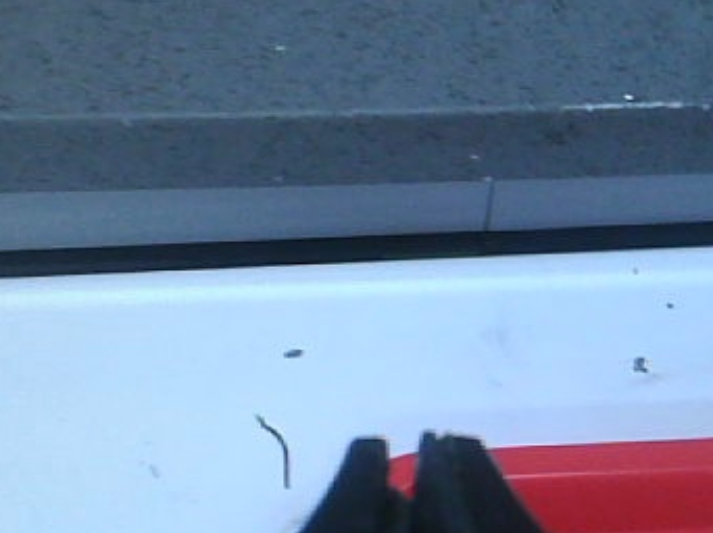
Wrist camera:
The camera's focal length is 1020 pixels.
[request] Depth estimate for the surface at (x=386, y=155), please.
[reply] Approximately 40.6 cm.
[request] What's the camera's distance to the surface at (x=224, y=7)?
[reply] Approximately 42.6 cm.
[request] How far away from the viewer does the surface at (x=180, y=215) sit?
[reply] Approximately 44.3 cm.
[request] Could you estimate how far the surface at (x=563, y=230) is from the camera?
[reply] Approximately 47.1 cm.
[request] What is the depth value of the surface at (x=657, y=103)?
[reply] Approximately 39.0 cm.
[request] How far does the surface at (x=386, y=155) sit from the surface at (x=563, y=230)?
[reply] Approximately 11.0 cm.
